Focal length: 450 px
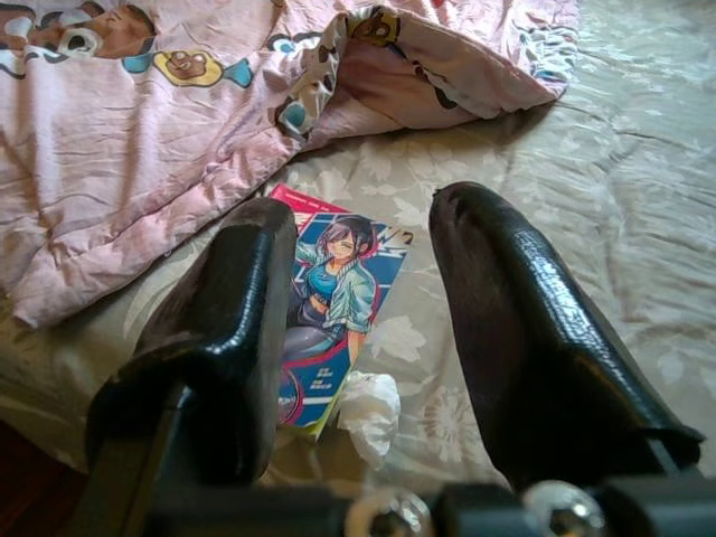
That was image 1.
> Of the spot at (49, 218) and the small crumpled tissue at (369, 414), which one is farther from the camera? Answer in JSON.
{"value": "spot at (49, 218)"}
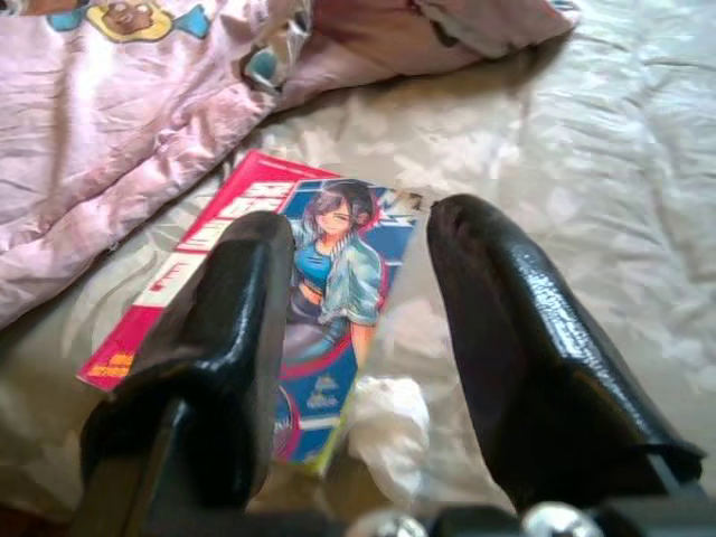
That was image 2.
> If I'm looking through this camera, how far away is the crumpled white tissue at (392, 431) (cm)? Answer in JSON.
{"value_cm": 22.9}
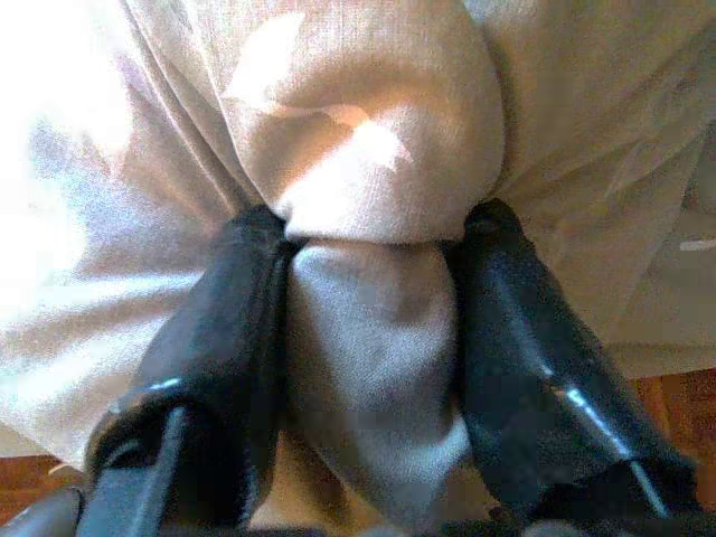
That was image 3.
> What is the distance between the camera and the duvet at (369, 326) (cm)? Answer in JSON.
{"value_cm": 6.5}
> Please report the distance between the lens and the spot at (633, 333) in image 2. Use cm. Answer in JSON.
{"value_cm": 30.5}
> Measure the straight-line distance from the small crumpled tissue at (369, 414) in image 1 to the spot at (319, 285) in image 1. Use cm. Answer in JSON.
{"value_cm": 11.7}
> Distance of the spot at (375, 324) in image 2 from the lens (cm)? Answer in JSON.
{"value_cm": 26.4}
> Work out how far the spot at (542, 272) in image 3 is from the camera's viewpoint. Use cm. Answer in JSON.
{"value_cm": 6.6}
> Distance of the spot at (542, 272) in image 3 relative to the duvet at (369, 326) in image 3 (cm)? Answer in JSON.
{"value_cm": 2.6}
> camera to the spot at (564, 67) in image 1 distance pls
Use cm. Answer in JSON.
{"value_cm": 71.4}
